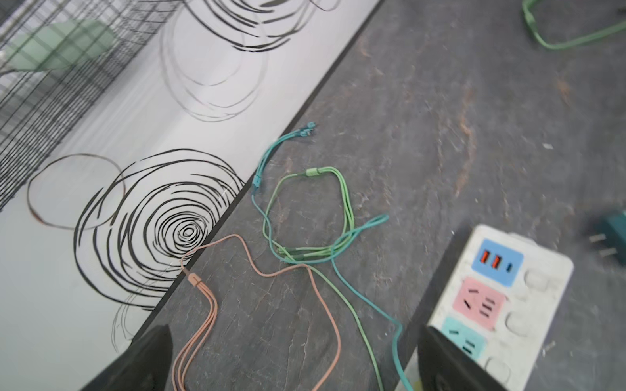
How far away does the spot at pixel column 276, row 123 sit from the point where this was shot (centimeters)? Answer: Somewhere near 57.1 cm.
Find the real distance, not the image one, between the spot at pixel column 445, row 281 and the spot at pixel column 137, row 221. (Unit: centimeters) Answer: My estimate is 48.7 cm.
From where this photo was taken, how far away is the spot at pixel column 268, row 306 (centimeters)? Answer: That's 39.7 cm.
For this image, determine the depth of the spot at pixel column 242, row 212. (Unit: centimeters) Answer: The camera is 50.5 cm from the spot at pixel column 242, row 212.
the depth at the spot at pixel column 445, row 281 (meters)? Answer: About 0.316 m from the camera.
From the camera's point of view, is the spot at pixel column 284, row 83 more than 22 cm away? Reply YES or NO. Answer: YES.
